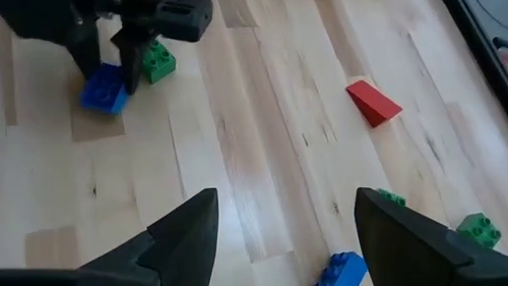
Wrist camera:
Measured from the camera, the blue block at [105, 92] is 307 mm away.
Measured from the camera, the green block at [160, 59] is 336 mm away.
Measured from the camera, the red wedge is 387 mm away.
Side to side, the width of the red wedge is about 33 mm.
